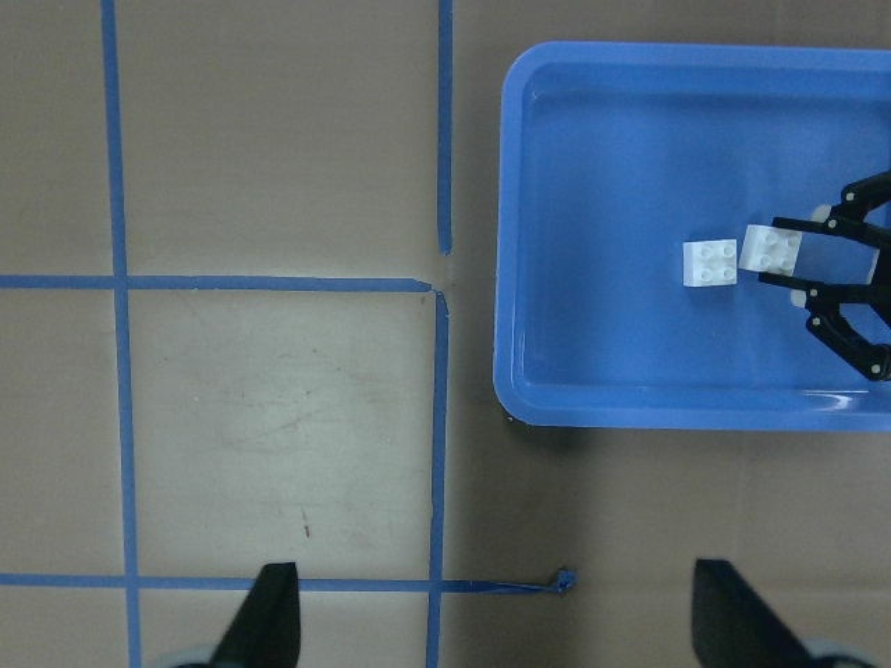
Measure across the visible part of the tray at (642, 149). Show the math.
Real span: about 26.6 cm
Edge pixels: (692, 46), (692, 427)
Span in the image = 427 - 46 = 381 px
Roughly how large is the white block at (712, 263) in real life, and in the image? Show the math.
Real span: about 3.6 cm
Edge pixels: (684, 263), (735, 263)
Span in the image = 735 - 684 = 51 px
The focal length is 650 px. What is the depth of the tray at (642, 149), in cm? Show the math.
Distance = focal length * real span / span in the image = 650 * 26.6 / 381 = 45.4 cm
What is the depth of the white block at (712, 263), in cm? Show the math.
Distance = focal length * real span / span in the image = 650 * 3.6 / 51 = 45.9 cm
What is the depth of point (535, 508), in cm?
51.0
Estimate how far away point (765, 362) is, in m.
0.496
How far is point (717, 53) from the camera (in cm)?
43.9
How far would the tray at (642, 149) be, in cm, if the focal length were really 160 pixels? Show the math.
Distance = focal length * real span / span in the image = 160 * 26.6 / 381 = 11.2 cm
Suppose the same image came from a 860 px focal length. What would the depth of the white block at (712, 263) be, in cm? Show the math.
Distance = focal length * real span / span in the image = 860 * 3.6 / 51 = 60.7 cm
